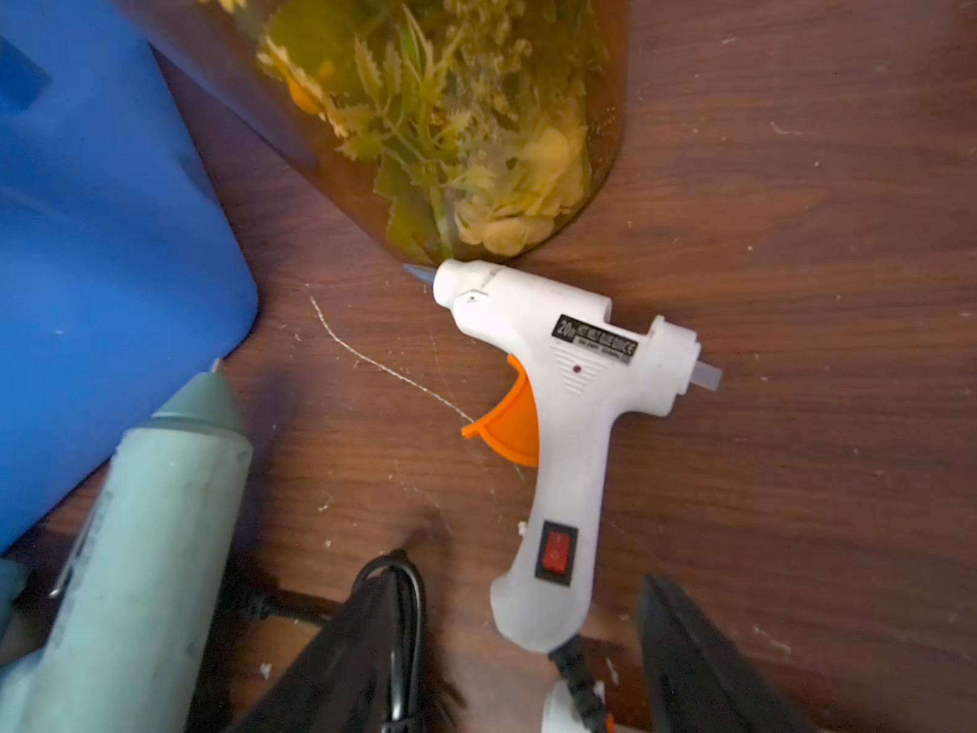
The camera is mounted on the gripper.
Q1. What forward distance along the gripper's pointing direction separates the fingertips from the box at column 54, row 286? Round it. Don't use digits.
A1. seven centimetres

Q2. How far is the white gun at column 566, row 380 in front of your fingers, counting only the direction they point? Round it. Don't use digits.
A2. six centimetres

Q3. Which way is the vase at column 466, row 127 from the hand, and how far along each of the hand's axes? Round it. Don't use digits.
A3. left two centimetres, up nine centimetres and forward eight centimetres

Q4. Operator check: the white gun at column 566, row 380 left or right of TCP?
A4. right

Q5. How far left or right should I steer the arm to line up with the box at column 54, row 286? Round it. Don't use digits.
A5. left sixteen centimetres

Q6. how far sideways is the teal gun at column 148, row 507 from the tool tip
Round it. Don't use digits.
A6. left thirteen centimetres

